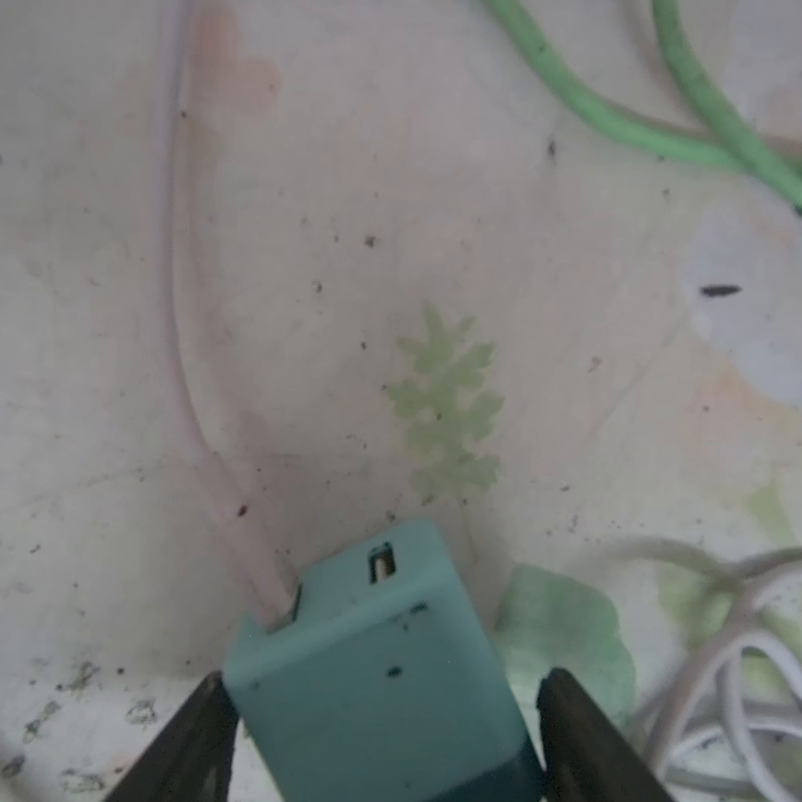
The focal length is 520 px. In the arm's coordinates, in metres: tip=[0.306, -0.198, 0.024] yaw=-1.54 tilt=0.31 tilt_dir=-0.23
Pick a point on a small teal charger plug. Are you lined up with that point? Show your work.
Small teal charger plug: pixel (375, 702)
Where the gripper would land: (385, 708)
Offset right in the image ≈ -0.003 m
Offset up in the image ≈ 0.011 m
Image right, in the arm's axes = (cos(yaw), sin(yaw)) = (cos(-1.54), sin(-1.54)) = (0.031, -1.000)
Image up, in the arm's axes = (-sin(yaw), cos(yaw)) = (1.000, 0.031)
Move = offset right × image right + offset up × image up = -0.003 × (0.031, -1.000) + 0.011 × (1.000, 0.031) = (0.011, 0.003) m
Target = tip + move = (0.306, -0.198) + (0.011, 0.003) = (0.317, -0.195) m
Distance to move = √(0.011² + 0.003²) = 0.011 m
Lined up (within 0.02 m)? 0.011 < 0.02, so yes
